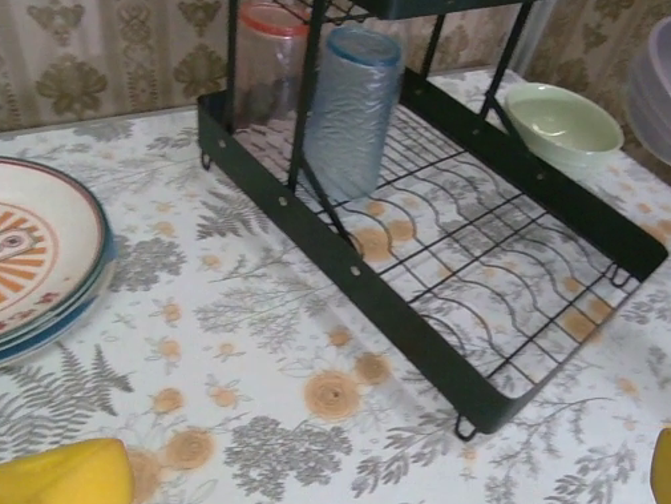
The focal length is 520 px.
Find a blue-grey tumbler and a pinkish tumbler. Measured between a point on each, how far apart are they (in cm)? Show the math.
Blue-grey tumbler: at (352, 109), depth ≈ 45.2 cm
Pinkish tumbler: at (269, 64), depth ≈ 44.7 cm
Gap across the image ≈ 8.2 cm
Depth gap = 45.2 − 44.7 = 0.5 cm
Straight-line distance = √(gap across the image² + depth gap²) = √(8.2² + 0.5²) = 8.2 cm
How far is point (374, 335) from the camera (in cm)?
43.9
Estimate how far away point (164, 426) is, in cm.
34.9
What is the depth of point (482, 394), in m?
0.347
